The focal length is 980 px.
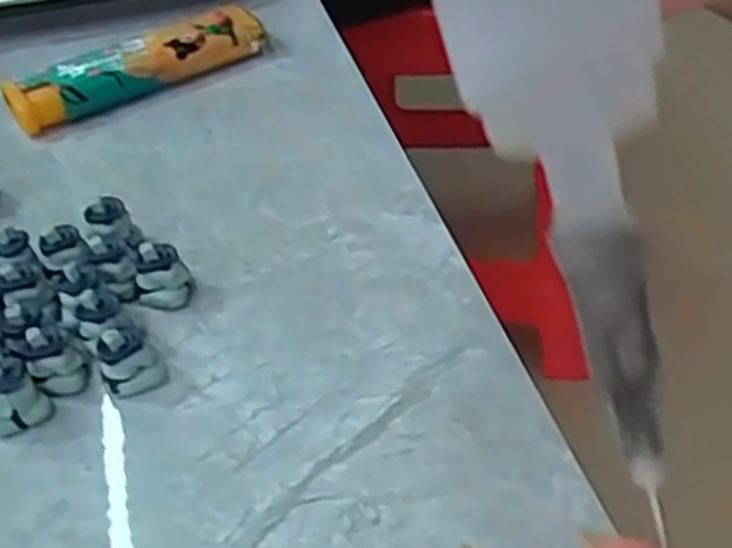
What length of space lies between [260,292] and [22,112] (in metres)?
0.10

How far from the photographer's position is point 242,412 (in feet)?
0.63

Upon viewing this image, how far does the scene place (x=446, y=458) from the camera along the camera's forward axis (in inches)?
7.06

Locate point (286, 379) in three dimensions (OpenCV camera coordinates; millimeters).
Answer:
(-16, 21, 198)

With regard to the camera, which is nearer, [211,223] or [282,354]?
[282,354]

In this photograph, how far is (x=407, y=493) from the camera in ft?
0.57

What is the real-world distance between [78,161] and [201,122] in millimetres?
36

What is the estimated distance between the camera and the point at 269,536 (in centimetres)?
16.9

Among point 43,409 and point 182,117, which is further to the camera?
point 182,117

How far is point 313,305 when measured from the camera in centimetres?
21.5

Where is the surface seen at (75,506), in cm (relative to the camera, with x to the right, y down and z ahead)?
(-5.3, 4.2, 17.7)

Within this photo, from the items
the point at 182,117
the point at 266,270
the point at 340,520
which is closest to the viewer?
the point at 340,520

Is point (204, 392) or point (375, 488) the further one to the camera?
point (204, 392)

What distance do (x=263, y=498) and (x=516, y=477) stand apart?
46 millimetres

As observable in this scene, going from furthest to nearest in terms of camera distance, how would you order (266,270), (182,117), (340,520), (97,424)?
(182,117) → (266,270) → (97,424) → (340,520)

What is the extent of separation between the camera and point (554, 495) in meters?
0.17

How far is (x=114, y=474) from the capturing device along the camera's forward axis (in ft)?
0.59

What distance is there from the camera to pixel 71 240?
0.729 feet

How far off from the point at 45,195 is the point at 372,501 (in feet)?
0.44

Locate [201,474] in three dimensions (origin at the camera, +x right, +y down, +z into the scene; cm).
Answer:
(-3.0, 3.7, 18.0)

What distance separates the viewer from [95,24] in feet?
1.10

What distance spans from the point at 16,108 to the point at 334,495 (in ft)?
0.54
